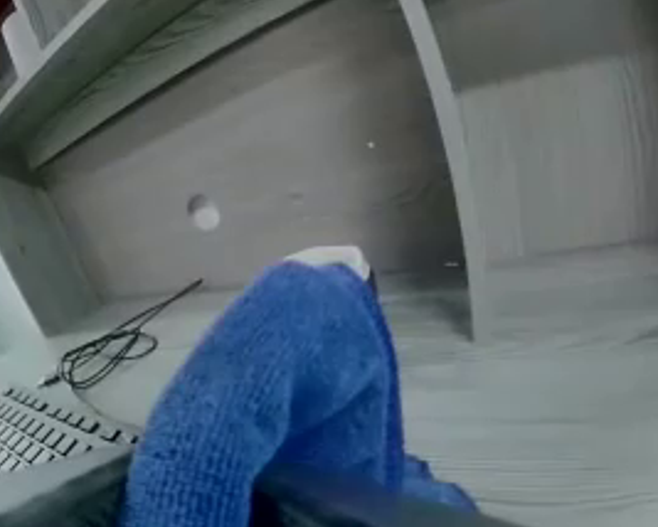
### At what distance from the camera does point [220, 343] appear? [cm]
8.7 cm

### Give me the depth of point [25, 392]. [cm]
27.8 cm

### Point [252, 318] — depth? [cm]
9.3 cm

### Which is at a greater distance from the camera, point [336, 523] or point [38, 126]?
Point [38, 126]

### how far away is point [70, 178] from the camera in this shot
[cm]
49.2 cm

